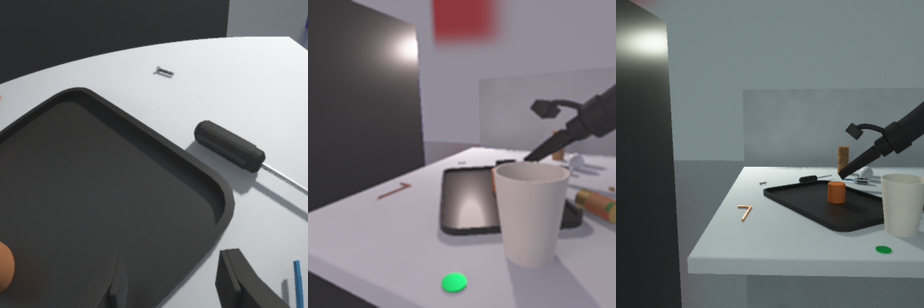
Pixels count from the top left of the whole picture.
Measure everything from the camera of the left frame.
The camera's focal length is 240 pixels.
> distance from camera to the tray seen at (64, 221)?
15.3 centimetres
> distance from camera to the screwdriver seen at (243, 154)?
16.1 centimetres
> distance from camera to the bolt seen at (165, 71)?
26.0 centimetres
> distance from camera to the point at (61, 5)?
44.4 centimetres
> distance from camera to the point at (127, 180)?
17.1 centimetres
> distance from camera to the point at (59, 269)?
13.1 centimetres
